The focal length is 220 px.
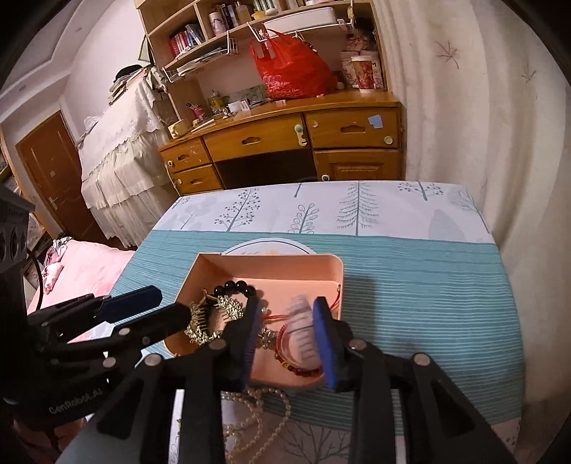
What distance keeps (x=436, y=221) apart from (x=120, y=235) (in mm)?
2246

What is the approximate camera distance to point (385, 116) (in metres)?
0.59

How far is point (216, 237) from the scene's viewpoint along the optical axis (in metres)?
0.36

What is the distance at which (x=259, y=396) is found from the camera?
168 mm

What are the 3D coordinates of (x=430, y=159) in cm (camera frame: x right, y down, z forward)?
(31.7, -18.8, 37.6)

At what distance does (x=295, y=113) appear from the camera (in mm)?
693

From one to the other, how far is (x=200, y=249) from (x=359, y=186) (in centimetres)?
29.5

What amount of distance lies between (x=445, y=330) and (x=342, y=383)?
0.576 feet

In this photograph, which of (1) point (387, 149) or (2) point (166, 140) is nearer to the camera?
(1) point (387, 149)

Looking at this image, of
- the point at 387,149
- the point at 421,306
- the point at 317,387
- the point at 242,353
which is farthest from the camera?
the point at 387,149

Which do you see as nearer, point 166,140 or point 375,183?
point 375,183

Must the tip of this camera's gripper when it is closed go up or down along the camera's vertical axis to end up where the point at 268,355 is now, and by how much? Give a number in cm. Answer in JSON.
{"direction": "down", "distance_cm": 7.4}

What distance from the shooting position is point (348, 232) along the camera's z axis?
0.29 meters

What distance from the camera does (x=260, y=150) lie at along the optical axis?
2.803 feet

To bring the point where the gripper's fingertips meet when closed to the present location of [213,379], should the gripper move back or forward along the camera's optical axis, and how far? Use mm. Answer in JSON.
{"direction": "back", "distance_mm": 69}

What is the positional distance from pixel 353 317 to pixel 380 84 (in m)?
1.01

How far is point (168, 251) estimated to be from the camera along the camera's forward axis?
0.37 meters

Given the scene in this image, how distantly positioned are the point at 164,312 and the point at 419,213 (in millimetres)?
330

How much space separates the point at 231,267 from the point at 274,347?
0.11 meters

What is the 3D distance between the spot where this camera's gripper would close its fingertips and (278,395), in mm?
111

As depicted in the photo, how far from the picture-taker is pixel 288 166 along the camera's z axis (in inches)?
38.53

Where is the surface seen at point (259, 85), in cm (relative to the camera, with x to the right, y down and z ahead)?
(-16.5, -98.2, 106.7)

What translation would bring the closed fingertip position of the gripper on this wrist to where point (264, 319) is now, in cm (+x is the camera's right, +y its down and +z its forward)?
(-2.5, 4.4, 9.9)

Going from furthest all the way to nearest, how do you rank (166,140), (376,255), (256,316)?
(166,140) > (376,255) > (256,316)

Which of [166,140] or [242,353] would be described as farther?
[166,140]

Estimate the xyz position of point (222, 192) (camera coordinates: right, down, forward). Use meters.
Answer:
(-0.145, -0.120, 0.469)

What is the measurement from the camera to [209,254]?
0.26 metres
